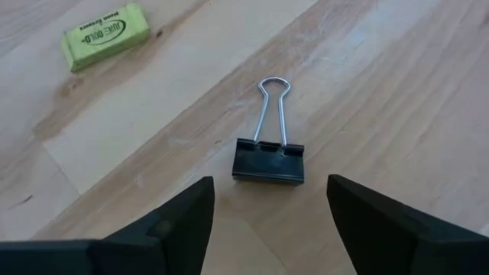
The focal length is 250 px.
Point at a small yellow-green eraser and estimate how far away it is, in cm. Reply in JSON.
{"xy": [111, 33], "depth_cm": 12.5}
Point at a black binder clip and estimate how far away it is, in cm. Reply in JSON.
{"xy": [267, 160], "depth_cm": 10.8}
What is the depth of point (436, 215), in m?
0.108
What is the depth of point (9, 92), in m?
0.123
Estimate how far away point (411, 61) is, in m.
0.121
